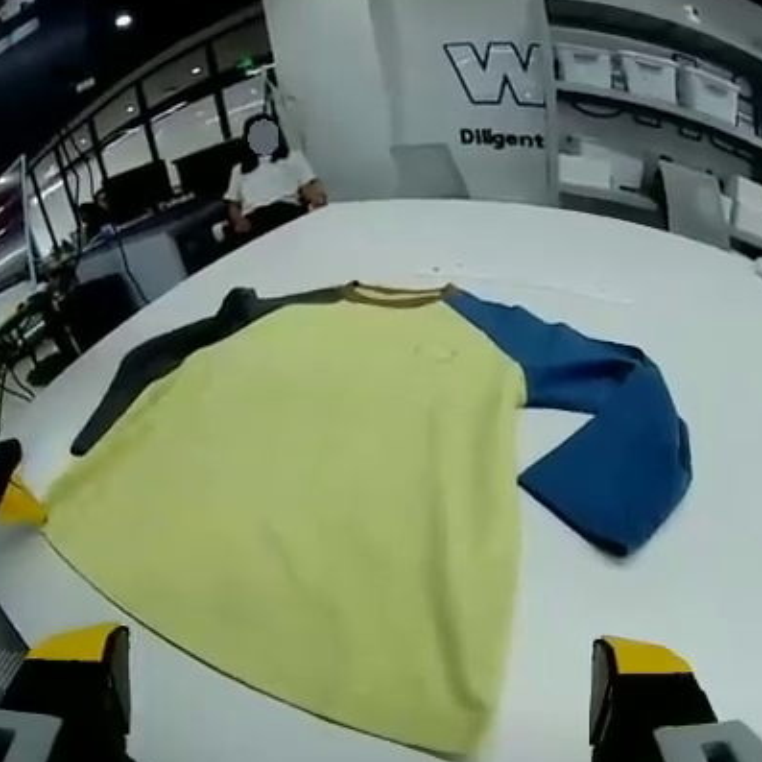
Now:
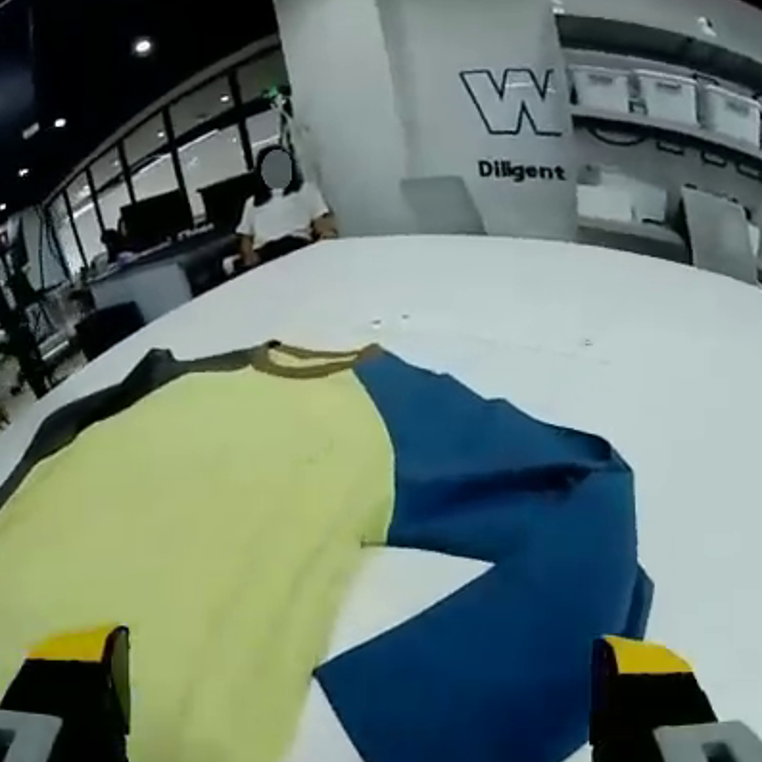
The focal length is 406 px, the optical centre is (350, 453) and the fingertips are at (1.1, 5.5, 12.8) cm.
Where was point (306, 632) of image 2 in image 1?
[508, 457]
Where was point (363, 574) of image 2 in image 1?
[519, 425]
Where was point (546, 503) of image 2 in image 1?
[613, 382]
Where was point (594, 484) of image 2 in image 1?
[639, 372]
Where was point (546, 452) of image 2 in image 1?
[603, 352]
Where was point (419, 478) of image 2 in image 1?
[535, 366]
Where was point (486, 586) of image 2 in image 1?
[597, 425]
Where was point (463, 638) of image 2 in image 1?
[597, 450]
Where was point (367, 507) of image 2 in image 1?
[511, 383]
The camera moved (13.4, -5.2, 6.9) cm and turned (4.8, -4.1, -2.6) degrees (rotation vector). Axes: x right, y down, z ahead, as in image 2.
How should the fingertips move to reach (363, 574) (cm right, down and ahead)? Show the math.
Match in image 1: (519, 425)
Lens distortion: too large to triangulate
Estimated depth ≈ 19.2 cm
Right of the camera ≈ 0.6 cm
Down from the camera ≈ 5.9 cm
From the fingertips = (right, down, depth) - fingertips = (0.6, 5.9, 19.2) - (1.1, 5.5, 12.8) = (-0.5, 0.4, 6.4) cm
Between the fingers? no
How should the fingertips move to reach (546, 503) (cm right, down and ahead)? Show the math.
Match in image 1: (613, 382)
Lens distortion: too large to triangulate
Estimated depth ≈ 19.5 cm
Right of the camera ≈ 10.3 cm
Down from the camera ≈ 2.7 cm
From the fingertips = (right, down, depth) - fingertips = (10.3, 2.7, 19.5) - (1.1, 5.5, 12.8) = (9.2, -2.8, 6.7) cm
Between the fingers? no
